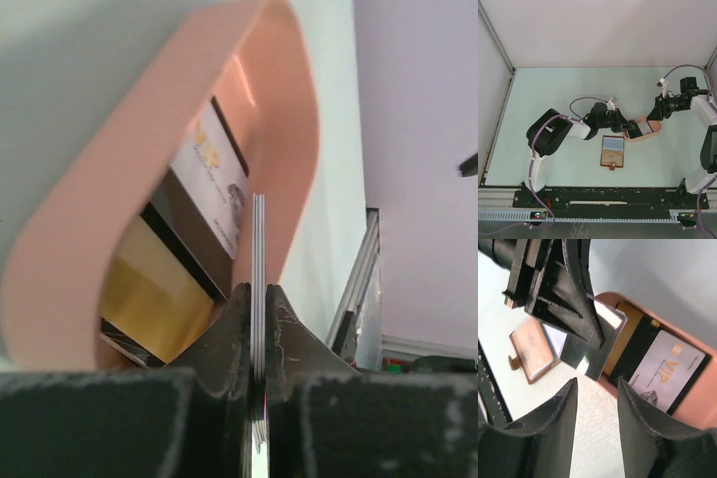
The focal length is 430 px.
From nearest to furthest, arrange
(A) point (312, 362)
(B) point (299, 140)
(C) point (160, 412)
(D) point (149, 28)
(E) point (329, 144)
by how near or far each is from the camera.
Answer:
(C) point (160, 412) → (A) point (312, 362) → (D) point (149, 28) → (B) point (299, 140) → (E) point (329, 144)

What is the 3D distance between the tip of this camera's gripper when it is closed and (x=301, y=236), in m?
0.22

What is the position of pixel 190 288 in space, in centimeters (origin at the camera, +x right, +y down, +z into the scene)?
(-2.0, 2.1, 17.9)

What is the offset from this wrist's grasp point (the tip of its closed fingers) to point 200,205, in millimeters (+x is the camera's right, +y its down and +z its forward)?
(-24, -33, 36)

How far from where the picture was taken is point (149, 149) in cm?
12.8

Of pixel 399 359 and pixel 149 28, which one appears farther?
pixel 399 359

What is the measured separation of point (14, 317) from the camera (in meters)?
0.12

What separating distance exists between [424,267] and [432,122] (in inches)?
9.85

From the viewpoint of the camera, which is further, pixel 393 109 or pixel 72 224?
pixel 393 109

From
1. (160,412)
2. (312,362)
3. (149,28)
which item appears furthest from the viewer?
(149,28)

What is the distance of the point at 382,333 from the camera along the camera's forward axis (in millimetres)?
818

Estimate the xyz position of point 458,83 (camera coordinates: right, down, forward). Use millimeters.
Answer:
(276, -196, 518)

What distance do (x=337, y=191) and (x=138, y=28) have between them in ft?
1.04

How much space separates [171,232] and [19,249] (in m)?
0.06

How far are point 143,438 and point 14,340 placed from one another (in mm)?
101

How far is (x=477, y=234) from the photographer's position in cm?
62.1

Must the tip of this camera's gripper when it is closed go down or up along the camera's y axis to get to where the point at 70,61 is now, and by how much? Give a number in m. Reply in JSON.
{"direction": "up", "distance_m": 0.076}

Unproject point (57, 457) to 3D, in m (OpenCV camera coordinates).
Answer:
(-0.013, 0.015, 0.031)

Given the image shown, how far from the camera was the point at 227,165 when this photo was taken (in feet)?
0.71

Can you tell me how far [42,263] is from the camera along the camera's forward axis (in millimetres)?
113

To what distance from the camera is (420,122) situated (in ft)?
1.85

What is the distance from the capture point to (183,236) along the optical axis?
0.17 meters

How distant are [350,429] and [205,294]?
0.16 m

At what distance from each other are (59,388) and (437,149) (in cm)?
63.0

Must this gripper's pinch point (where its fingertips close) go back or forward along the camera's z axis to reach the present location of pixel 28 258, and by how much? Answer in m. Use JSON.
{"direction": "back", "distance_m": 0.032}

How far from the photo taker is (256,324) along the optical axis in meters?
0.10

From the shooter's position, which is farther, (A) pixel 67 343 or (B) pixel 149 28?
(B) pixel 149 28
